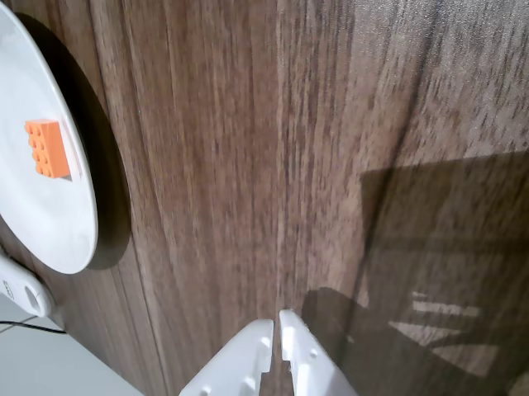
Planning a pinch grasp on the studded orange lego block at (45, 132): how wide is it, in mm?
Answer: 16mm.
Measure longest side of the studded orange lego block at (45, 132). Measure in mm.
Answer: 30mm.
Checking: how far is the plate at (50, 214) from the studded orange lego block at (45, 132), in mm?
Answer: 71mm.
Camera-to-plate at (50, 214) range, in mm?
Answer: 200mm.
